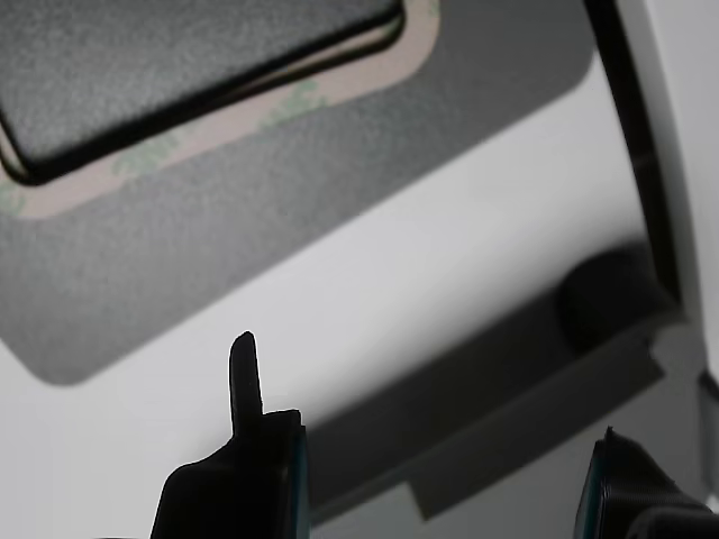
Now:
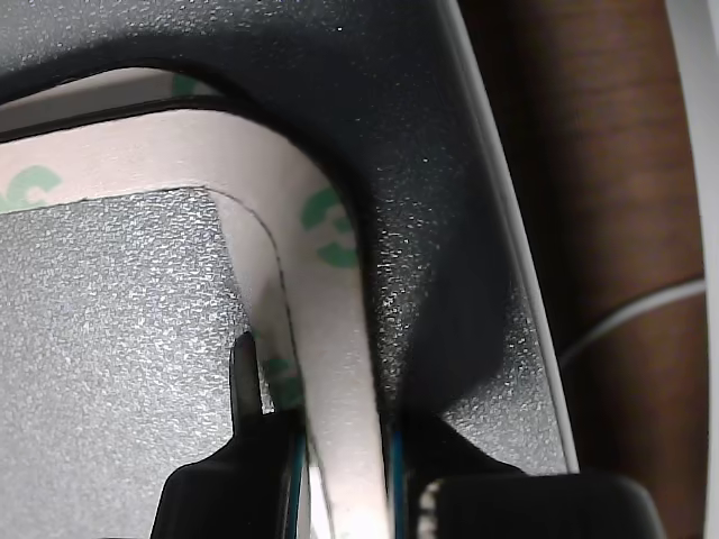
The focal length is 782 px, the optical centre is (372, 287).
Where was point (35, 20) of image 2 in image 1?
out of view
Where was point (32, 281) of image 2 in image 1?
out of view
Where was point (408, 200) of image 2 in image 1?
out of view
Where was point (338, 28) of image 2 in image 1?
out of view
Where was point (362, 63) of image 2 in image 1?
out of view
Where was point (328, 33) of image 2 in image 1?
out of view
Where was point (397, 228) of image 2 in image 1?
out of view
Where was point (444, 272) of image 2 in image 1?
out of view
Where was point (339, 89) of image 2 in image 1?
out of view
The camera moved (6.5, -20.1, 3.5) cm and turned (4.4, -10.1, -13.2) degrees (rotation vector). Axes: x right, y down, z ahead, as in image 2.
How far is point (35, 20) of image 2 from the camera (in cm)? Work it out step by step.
Same point in image 1: out of view, so can't triangulate
Estimated depth ≈ 9.6 cm
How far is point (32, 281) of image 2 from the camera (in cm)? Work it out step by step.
Same point in image 1: out of view, so can't triangulate
Estimated depth ≈ 11.9 cm
